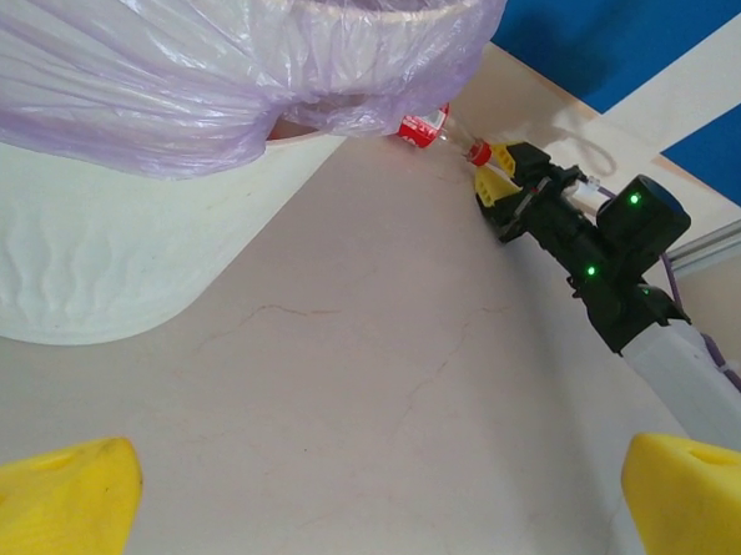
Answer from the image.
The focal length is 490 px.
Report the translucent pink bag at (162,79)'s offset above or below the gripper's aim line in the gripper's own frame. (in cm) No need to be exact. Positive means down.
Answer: -6
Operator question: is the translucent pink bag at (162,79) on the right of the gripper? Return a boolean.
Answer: False
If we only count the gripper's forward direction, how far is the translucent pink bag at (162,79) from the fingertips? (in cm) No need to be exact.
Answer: 5
